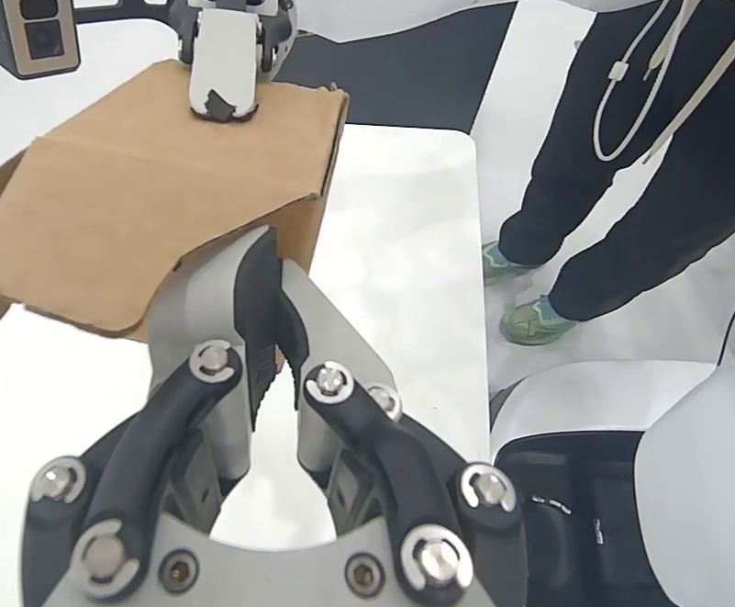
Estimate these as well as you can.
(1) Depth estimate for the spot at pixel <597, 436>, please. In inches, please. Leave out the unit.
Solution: 33.2
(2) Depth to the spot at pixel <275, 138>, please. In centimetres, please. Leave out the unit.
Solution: 12.5
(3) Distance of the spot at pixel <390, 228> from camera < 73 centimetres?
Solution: Yes
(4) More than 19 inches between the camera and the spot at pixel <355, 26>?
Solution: No
